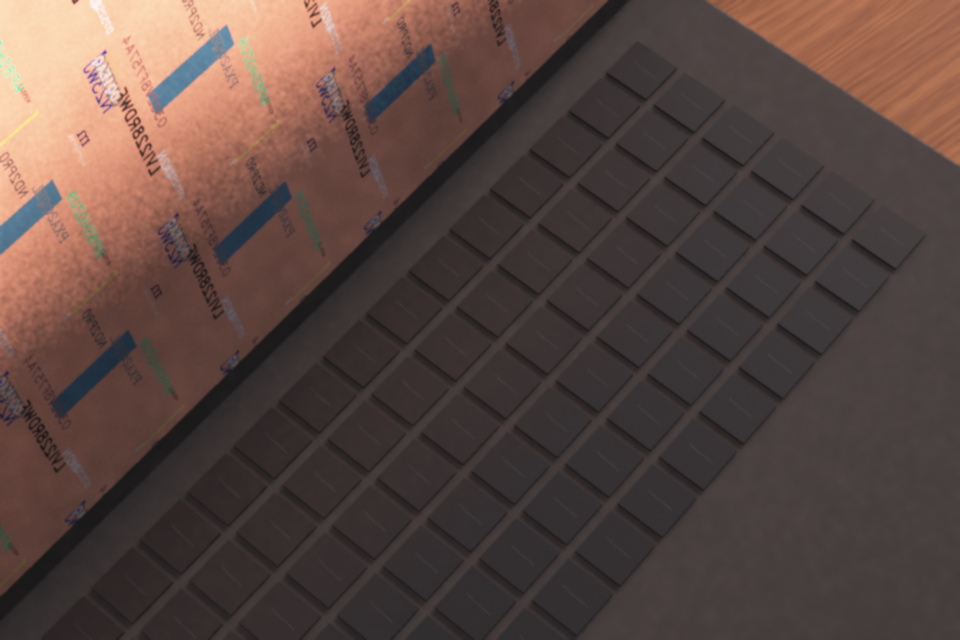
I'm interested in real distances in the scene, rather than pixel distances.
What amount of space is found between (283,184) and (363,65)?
4.0cm

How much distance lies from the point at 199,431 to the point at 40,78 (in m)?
0.144

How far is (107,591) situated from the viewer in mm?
582

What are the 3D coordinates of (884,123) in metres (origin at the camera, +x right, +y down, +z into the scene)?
(0.126, -0.061, 0.658)

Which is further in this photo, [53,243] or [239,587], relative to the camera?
[239,587]

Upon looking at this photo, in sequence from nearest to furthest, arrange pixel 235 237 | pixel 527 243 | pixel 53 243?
pixel 53 243
pixel 235 237
pixel 527 243

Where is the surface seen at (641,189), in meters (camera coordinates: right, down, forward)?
(0.050, -0.040, 0.646)

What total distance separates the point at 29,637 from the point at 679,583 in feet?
0.588

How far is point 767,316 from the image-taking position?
0.624m

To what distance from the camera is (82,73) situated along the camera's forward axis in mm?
505

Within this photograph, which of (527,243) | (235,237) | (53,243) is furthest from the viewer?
(527,243)

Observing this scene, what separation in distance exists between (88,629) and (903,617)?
223 millimetres

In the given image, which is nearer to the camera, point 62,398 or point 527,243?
point 62,398

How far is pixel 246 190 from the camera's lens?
574 mm

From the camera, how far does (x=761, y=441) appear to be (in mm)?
605

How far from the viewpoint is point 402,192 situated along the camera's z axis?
0.631m

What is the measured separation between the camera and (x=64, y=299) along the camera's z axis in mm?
537

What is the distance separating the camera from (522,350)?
0.618 meters

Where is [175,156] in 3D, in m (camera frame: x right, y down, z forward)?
(-0.079, -0.042, 0.545)

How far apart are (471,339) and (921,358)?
0.132 metres

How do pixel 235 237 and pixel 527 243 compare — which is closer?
pixel 235 237

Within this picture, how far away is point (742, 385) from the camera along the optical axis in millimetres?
613

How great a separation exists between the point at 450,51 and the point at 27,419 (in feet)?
0.545
